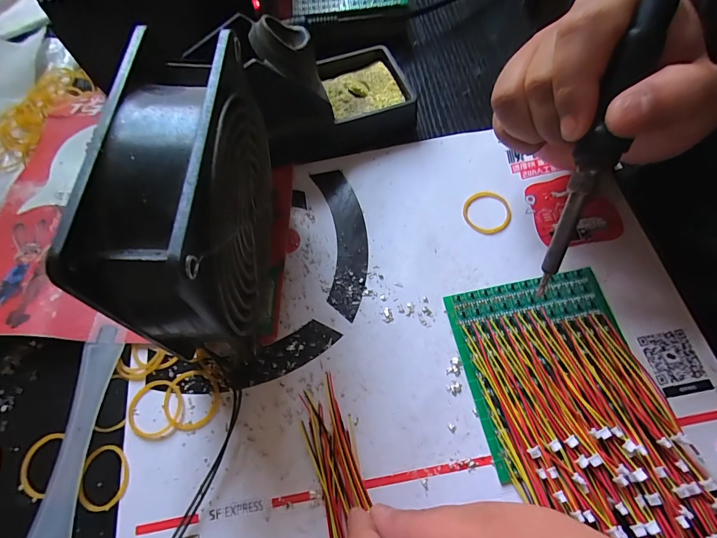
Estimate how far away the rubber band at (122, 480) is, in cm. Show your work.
Opposite edges: (104, 445), (103, 512)
Physical size ≈ 3.5 cm
Apparent size = sqrt((104 - 103)^2 + (512 - 445)^2) = 67 px
Focal length ≈ 380 px
Distance = focal length * physical size / apparent size = 380 * 3.5 / 67 = 19.9 cm
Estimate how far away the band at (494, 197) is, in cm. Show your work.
Opposite edges: (462, 213), (511, 213)
Physical size ≈ 3.3 cm
Apparent size = 511 - 462 = 49 px
Distance = focal length * physical size / apparent size = 380 * 3.3 / 49 = 25.6 cm
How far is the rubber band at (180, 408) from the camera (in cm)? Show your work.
Opposite edges: (192, 370), (192, 431)
Physical size ≈ 3.4 cm
Apparent size = 431 - 370 = 61 px
Distance = focal length * physical size / apparent size = 380 * 3.4 / 61 = 21.2 cm
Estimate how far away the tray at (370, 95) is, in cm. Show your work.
Opposite edges: (325, 91), (402, 72)
Physical size ≈ 6.1 cm
Apparent size = sqrt((402 - 325)^2 + (91 - 72)^2) = 79 px
Distance = focal length * physical size / apparent size = 380 * 6.1 / 79 = 29.3 cm
